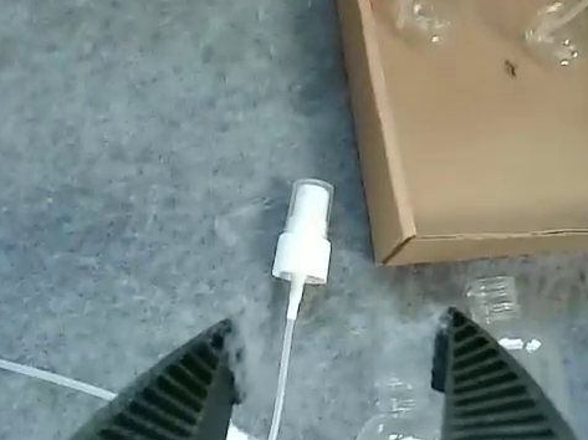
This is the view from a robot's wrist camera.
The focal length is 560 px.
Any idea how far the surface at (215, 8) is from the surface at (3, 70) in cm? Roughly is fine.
10
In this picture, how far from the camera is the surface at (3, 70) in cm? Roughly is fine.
26
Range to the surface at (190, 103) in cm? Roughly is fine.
26
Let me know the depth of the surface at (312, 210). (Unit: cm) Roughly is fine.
24
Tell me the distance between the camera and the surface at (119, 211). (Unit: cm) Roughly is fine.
24
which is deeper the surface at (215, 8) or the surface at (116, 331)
surface at (215, 8)
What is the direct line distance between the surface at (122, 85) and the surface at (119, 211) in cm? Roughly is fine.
6
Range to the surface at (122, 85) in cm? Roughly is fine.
26
